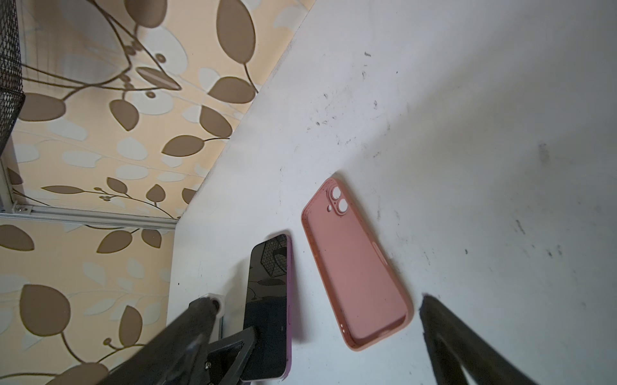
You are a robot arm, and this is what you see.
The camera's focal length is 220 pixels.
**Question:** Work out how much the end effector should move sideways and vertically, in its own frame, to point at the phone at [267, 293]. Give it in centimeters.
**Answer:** left 6.1cm; down 15.1cm

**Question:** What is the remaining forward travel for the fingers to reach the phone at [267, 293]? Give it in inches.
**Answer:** 5.1in

